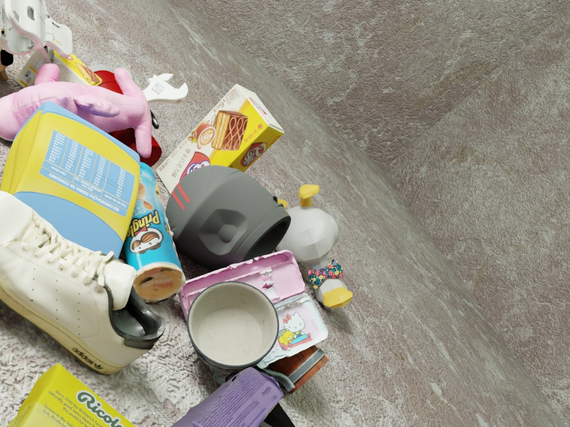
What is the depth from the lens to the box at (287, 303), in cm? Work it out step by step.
Edge pixels: (184, 316), (299, 267)
Actual span across the view ≈ 18.1 cm
Apparent span = √((299 − 184)² + (316 − 267)²) = 125 px
Focal length ≈ 540 px
Distance = focal length × actual span / apparent span = 540 × 18.1 / 125 = 78.2 cm
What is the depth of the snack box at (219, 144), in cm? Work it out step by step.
Edge pixels: (261, 100), (169, 193)
Actual span across the view ≈ 23.8 cm
Apparent span = √((261 − 169)² + (193 − 100)²) = 131 px
Distance = focal length × actual span / apparent span = 540 × 23.8 / 131 = 98.1 cm
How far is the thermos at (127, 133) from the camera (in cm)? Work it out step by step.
Edge pixels: (96, 70), (151, 166)
Actual span across the view ≈ 19.8 cm
Apparent span = √((151 − 96)² + (166 − 70)²) = 111 px
Distance = focal length × actual span / apparent span = 540 × 19.8 / 111 = 96.3 cm
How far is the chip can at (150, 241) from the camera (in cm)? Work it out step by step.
Edge pixels: (140, 163), (177, 292)
Actual span across the view ≈ 19.5 cm
Apparent span = √((177 − 140)² + (292 − 163)²) = 134 px
Distance = focal length × actual span / apparent span = 540 × 19.5 / 134 = 78.6 cm
